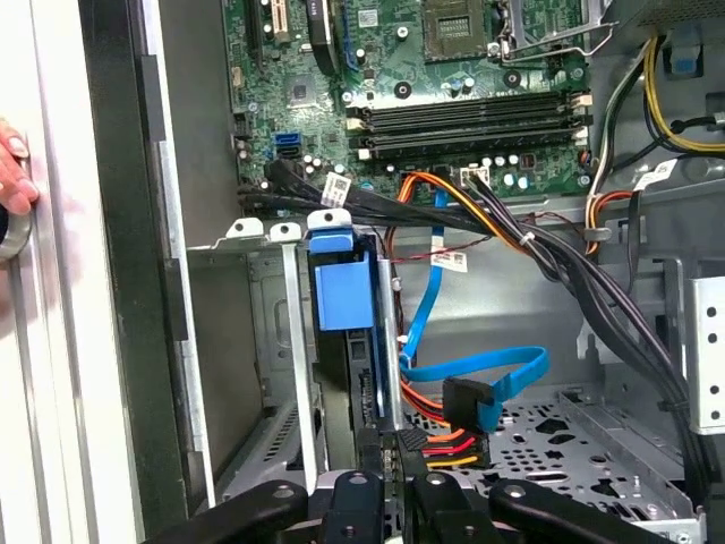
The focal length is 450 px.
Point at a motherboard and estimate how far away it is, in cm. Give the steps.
Pixel: (370, 91)
Endpoints: (231, 98), (589, 98)
Size in pixels = 589 - 231 = 358 px
Actual size ≈ 24.4 cm
Distance = focal length * actual size / size in pixels = 450 * 24.4 / 358 = 30.7 cm
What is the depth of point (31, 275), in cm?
35.6
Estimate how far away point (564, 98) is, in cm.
30.0
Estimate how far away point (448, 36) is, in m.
0.31
